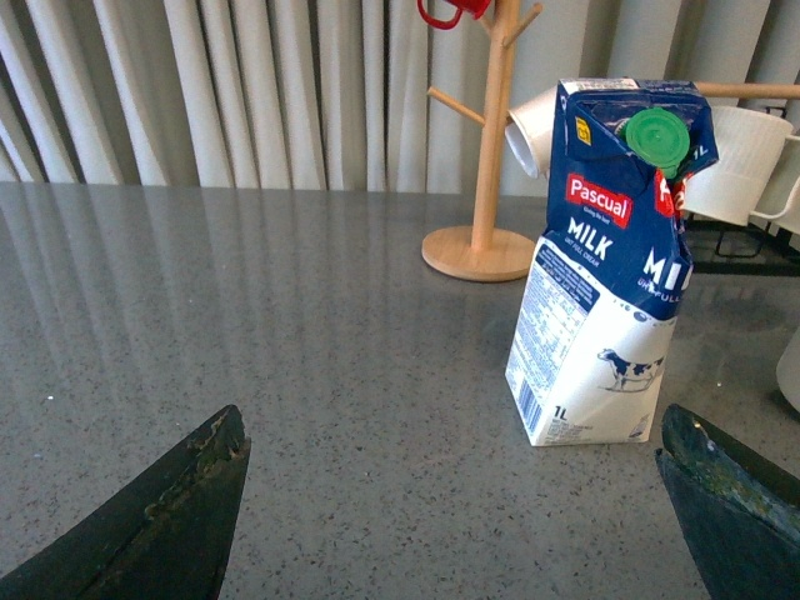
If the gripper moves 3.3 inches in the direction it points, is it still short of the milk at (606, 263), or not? yes
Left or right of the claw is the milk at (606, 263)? right
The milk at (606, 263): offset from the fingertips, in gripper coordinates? 3.8 inches right, then 1.5 inches down, then 6.1 inches forward
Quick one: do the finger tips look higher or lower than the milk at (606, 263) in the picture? lower
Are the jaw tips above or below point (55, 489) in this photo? above
